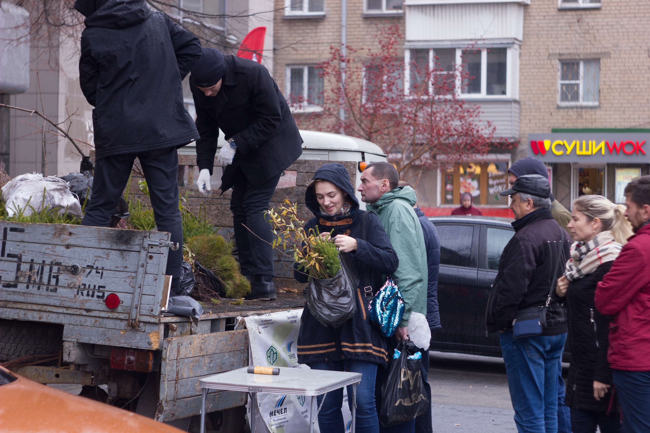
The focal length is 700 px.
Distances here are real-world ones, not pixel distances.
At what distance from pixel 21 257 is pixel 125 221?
3.38ft

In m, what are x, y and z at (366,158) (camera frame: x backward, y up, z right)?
(-6.68, 0.55, 0.40)

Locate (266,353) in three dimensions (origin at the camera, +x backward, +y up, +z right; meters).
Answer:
(-4.32, -0.85, -0.36)

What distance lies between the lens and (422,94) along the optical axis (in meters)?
16.4

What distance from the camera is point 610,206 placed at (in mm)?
4105

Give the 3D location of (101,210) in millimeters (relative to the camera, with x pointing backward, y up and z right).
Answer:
(-4234, 39, -1358)

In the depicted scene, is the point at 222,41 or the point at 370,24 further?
the point at 370,24

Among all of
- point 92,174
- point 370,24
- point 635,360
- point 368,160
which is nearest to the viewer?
point 635,360

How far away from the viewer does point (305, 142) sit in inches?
258

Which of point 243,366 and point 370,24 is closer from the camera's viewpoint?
point 243,366

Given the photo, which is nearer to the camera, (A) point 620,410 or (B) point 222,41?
(A) point 620,410

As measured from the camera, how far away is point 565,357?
279 inches

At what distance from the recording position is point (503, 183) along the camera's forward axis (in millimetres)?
20500

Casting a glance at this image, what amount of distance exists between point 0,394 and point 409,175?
1820 centimetres

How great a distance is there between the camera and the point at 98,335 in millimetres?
3713

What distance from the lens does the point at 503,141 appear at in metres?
19.7

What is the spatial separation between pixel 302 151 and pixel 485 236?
2330 mm

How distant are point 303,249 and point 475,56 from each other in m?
18.2

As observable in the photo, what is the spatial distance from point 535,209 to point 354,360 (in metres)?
1.55

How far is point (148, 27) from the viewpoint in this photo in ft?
13.6

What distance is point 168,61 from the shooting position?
423 cm

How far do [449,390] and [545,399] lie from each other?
2720mm

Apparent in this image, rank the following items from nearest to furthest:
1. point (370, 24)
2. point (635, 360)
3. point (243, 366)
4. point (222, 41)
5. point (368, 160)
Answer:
point (635, 360), point (243, 366), point (368, 160), point (222, 41), point (370, 24)
